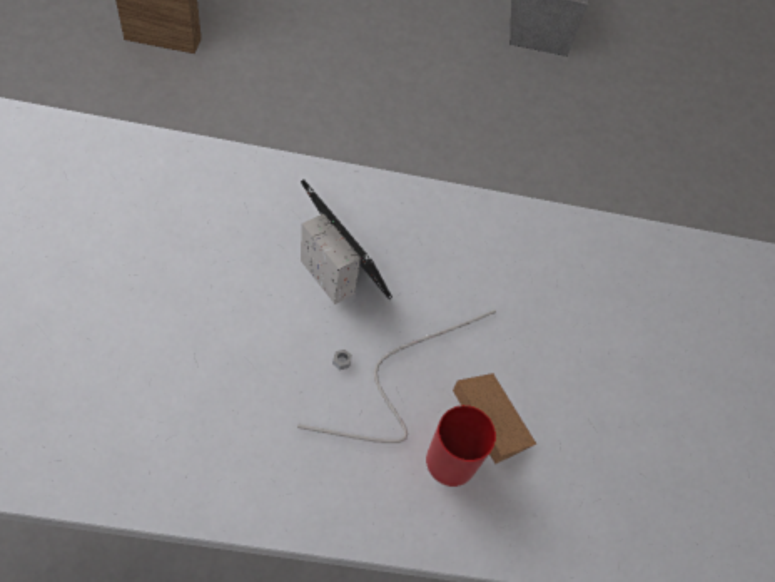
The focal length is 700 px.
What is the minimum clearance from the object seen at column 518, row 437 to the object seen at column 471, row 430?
About 0.018 m
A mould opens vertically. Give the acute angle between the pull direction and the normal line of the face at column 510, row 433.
About 25°
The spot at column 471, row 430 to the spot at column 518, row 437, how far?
About 0.084 m
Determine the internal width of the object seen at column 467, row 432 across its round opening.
About 0.074 m
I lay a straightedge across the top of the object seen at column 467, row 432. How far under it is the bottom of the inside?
About 0.100 m
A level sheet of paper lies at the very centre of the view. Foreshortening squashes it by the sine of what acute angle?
About 55°
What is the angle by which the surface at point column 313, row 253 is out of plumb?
About 1°
